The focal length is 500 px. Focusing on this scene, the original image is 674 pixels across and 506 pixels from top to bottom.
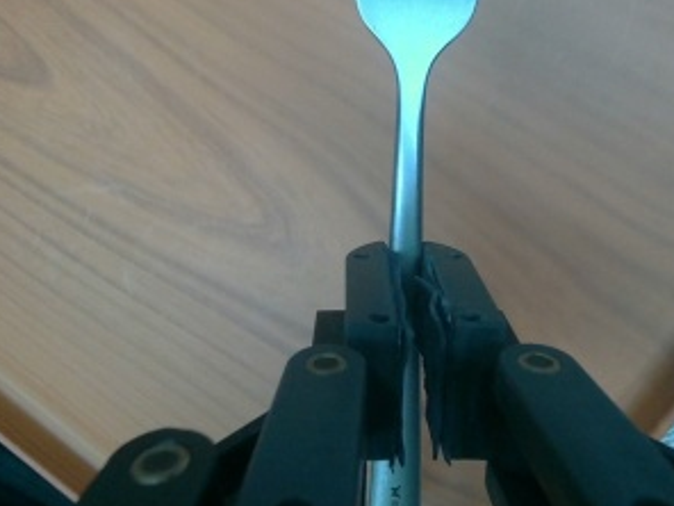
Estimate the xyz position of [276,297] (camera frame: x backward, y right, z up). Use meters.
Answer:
(-0.168, -0.020, -0.015)

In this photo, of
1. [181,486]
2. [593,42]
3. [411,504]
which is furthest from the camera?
[593,42]

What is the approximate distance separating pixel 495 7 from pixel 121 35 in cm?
12.5

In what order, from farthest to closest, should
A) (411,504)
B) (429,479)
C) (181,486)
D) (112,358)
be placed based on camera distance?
(112,358), (429,479), (411,504), (181,486)

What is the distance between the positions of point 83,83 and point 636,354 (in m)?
0.20

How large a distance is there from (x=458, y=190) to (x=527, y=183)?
0.066 ft

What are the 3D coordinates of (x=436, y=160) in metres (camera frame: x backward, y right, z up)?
(-0.152, 0.031, 0.028)

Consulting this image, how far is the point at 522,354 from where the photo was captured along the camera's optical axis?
0.232 feet

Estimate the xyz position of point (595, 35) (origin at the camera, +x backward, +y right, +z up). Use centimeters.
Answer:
(-13.8, 7.4, 6.2)

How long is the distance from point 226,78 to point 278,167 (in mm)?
35

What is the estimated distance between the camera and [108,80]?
0.18 m

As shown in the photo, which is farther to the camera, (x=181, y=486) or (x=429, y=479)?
(x=429, y=479)

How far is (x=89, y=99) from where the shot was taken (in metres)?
0.18

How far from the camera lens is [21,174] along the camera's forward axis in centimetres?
18.8

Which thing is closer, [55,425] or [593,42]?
[593,42]

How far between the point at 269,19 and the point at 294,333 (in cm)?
10.3

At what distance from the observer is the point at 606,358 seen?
0.470 feet

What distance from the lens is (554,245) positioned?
145mm

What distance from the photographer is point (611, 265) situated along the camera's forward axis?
0.14 m

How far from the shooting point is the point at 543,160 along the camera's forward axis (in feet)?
0.47

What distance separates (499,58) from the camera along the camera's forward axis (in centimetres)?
14.5

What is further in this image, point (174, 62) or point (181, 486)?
point (174, 62)

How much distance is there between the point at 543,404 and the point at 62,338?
182 millimetres
